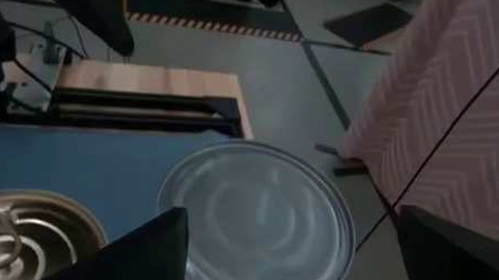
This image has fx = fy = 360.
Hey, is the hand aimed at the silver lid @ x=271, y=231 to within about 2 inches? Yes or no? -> yes
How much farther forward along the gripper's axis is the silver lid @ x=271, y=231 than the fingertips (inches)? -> 1.1 inches
